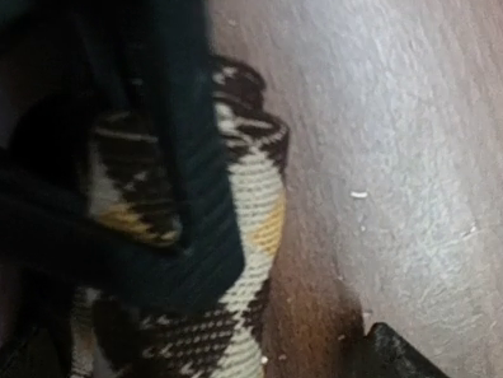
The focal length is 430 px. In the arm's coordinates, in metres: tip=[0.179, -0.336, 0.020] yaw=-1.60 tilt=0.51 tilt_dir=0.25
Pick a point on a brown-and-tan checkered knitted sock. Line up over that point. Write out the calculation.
Brown-and-tan checkered knitted sock: pixel (160, 367)
Going straight down, the gripper lands at: (208, 350)
Offset right in the image ≈ -0.005 m
Offset up in the image ≈ 0.008 m, after correcting for the viewing angle (in raw pixels, the point is below the landing spot)
Image right, in the arm's axes = (cos(yaw), sin(yaw)) = (cos(-1.60), sin(-1.60)) = (-0.029, -1.000)
Image up, in the arm's axes = (-sin(yaw), cos(yaw)) = (1.000, -0.029)
Move = offset right × image right + offset up × image up = -0.005 × (-0.029, -1.000) + 0.008 × (1.000, -0.029) = (0.008, 0.005) m
Goal = tip + move = (0.179, -0.336) + (0.008, 0.005) = (0.187, -0.331) m
Length of the move = √(0.008² + 0.005²) = 0.009 m
Lined up already (within 0.02 m)? 0.009 < 0.02, so yes
